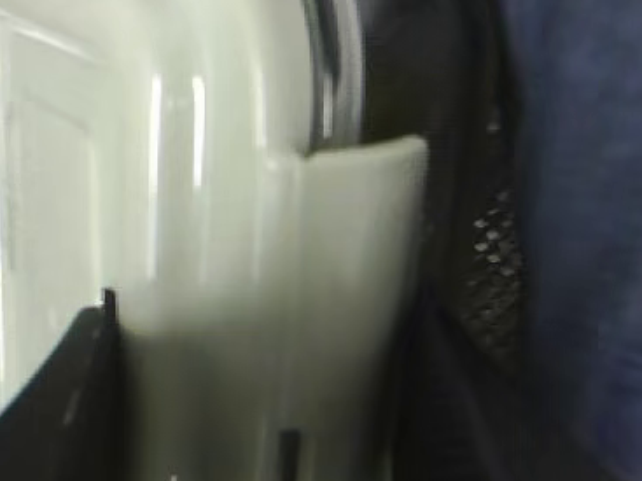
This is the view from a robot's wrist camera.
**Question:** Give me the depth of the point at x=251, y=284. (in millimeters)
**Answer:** 97

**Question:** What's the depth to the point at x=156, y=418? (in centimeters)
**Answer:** 10.7

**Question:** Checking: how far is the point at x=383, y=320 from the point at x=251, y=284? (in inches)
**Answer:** 0.7

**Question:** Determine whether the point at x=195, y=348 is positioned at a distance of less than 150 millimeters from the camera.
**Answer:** Yes

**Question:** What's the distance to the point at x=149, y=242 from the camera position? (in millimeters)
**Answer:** 101

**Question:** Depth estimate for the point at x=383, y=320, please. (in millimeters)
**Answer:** 105

